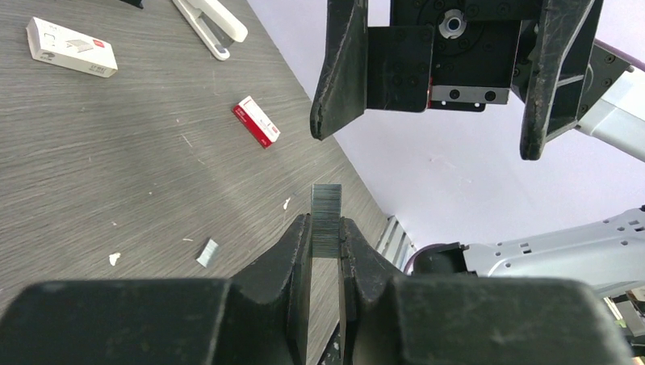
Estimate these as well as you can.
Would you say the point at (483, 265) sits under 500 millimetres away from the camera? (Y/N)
Y.
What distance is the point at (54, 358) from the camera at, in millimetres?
Approximately 30 millimetres.
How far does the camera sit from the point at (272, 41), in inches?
Approximately 27.5 inches.
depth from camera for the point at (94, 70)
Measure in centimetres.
Approximately 30.8 centimetres.
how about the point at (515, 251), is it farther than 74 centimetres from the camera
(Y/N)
N.
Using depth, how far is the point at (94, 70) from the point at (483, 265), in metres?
Approximately 0.435 metres.
